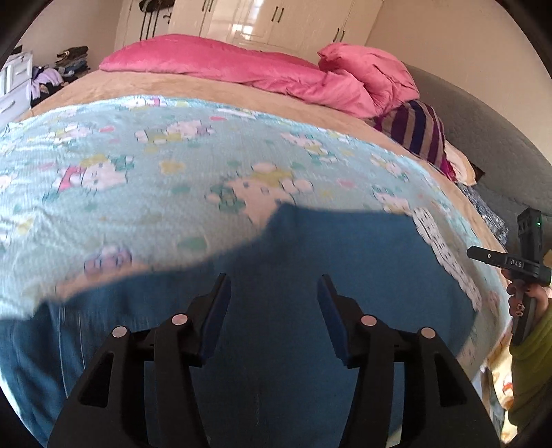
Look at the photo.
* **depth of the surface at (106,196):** 17.5 cm
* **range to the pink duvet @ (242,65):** 63.7 cm
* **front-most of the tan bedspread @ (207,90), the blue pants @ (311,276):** the blue pants
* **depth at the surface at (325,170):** 33.5 cm
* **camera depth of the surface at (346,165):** 38.1 cm
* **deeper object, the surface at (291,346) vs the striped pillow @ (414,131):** the striped pillow @ (414,131)
